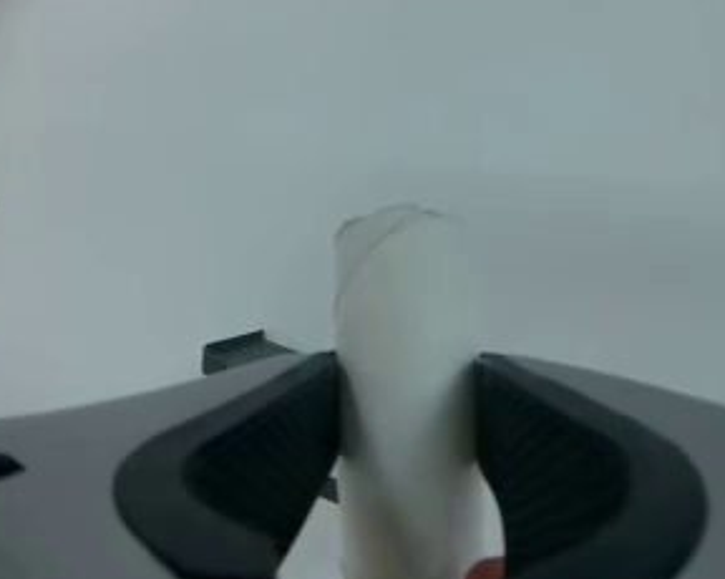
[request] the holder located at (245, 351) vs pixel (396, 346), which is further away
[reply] the holder located at (245, 351)
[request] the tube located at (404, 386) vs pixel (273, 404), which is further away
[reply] the tube located at (404, 386)
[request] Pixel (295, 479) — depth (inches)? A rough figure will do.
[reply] 4 inches
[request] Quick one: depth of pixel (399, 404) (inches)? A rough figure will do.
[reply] 5 inches
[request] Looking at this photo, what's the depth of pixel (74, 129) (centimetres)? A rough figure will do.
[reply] 56 centimetres
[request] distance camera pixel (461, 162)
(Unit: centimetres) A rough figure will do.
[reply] 31 centimetres
